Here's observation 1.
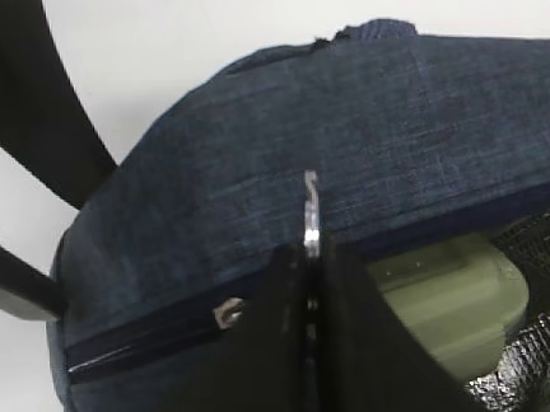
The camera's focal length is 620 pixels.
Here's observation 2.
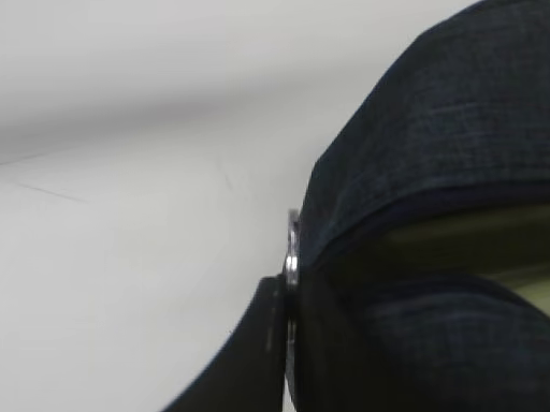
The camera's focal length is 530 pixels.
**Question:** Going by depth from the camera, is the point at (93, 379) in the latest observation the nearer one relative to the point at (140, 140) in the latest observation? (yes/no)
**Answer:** yes

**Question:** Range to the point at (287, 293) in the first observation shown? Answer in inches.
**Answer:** 3.8 in

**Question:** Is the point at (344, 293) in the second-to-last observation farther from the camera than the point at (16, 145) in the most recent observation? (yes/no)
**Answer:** no

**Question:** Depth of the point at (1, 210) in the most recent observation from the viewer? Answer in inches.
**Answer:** 13.1 in

